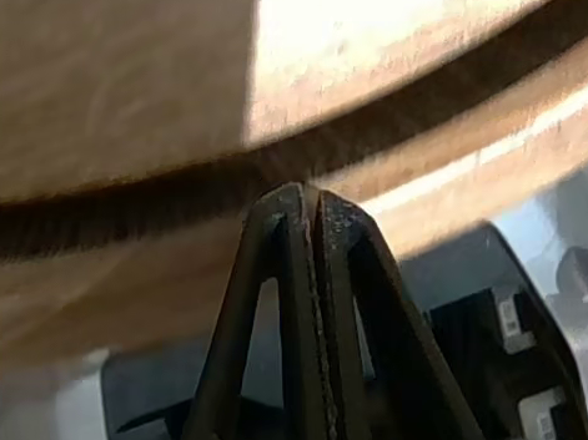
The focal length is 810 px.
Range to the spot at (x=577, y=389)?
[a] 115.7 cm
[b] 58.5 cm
b

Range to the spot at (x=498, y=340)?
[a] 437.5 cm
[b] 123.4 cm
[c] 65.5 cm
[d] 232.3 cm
c

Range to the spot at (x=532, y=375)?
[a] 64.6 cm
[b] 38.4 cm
a

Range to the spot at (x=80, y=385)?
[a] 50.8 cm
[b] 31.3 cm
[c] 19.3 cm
a

